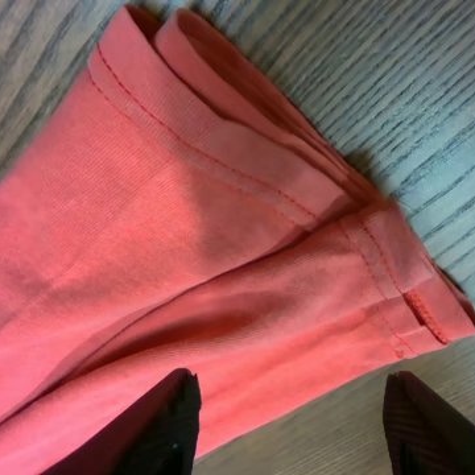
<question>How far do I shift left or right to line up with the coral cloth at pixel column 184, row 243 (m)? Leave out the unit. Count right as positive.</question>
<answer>-0.037</answer>
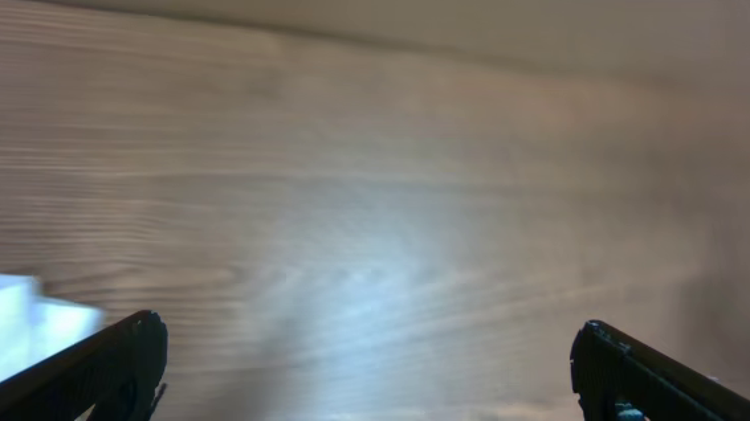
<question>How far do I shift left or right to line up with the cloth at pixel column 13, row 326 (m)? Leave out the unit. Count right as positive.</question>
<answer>-0.229</answer>
